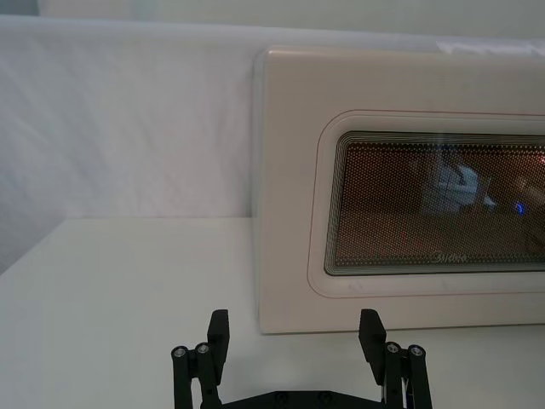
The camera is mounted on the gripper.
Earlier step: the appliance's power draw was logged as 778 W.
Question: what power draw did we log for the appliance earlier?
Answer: The logged power draw was 778 W.

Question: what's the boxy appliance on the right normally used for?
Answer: Heating food

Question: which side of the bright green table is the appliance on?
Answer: The table is white, not bright green, and the appliance is on the right side of the view.

Question: Quick one: depth of the white cloth backdrop at 128,120?
Answer: About 49.2 cm

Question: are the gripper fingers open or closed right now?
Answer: Open

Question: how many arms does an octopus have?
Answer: Eight

